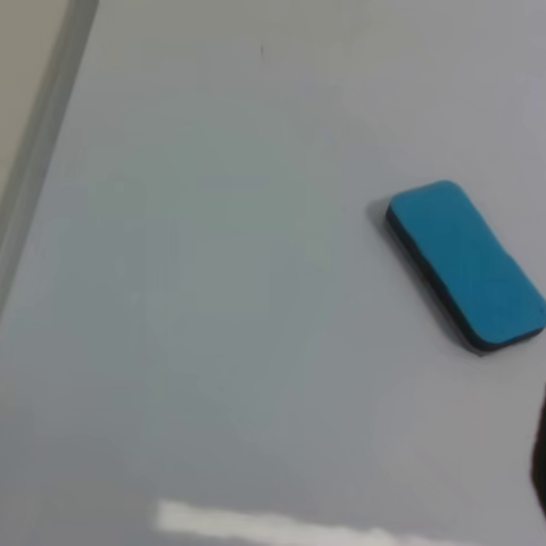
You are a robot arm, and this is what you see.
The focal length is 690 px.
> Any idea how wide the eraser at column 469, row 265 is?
4 cm.
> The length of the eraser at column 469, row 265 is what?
8 cm.
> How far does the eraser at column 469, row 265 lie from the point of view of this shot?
31 cm.
